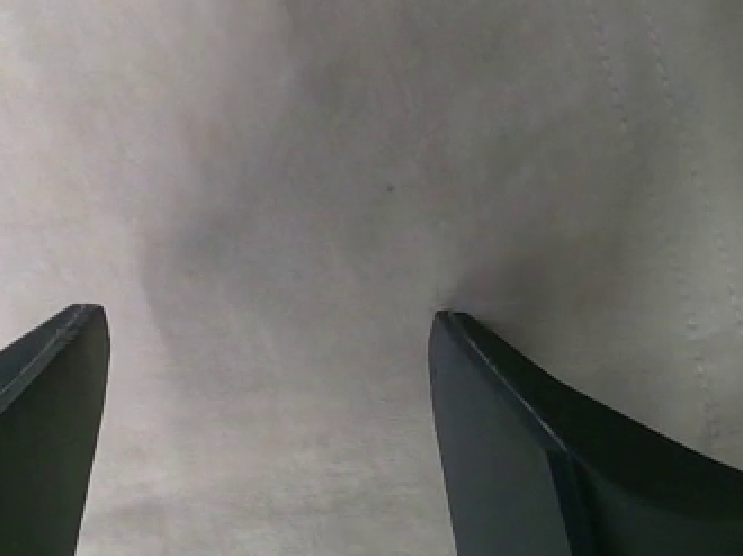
| the tan cloth seen at [233, 28] sideways distance from gripper | left: 6 millimetres |
